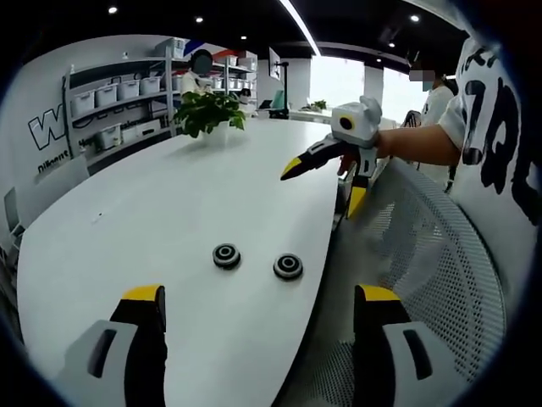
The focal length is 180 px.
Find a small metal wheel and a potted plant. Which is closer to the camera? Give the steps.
Small metal wheel: pixel (289, 266), depth ~ 25.0 cm
Potted plant: pixel (207, 114), depth ~ 72.4 cm
Depths: 25.0 < 72.4
Answer: small metal wheel
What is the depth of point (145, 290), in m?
0.079
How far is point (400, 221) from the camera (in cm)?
19.2
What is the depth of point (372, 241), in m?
0.238
